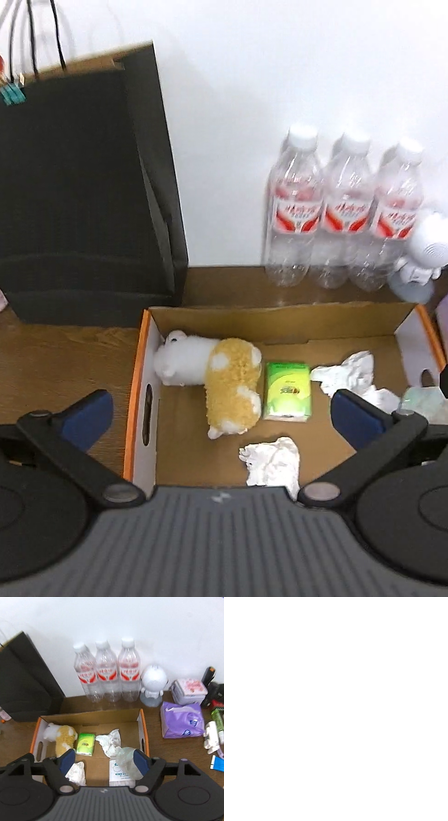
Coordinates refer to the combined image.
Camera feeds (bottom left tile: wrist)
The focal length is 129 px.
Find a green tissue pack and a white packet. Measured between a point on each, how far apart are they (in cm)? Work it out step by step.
Green tissue pack: pixel (85, 743), depth ≈ 37.0 cm
White packet: pixel (119, 772), depth ≈ 29.1 cm
Gap in the image plane ≈ 10.8 cm
Depth gap = 37.0 − 29.1 = 7.9 cm
Total distance = √(gap in the image plane² + depth gap²) = √(10.8² + 7.9²) = 13.4 cm
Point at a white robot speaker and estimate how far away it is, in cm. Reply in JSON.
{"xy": [153, 682], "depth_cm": 33.8}
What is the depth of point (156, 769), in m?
0.07
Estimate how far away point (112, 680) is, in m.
0.36
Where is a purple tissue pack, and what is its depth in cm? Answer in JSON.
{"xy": [181, 721], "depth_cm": 31.4}
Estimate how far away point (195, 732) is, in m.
0.30
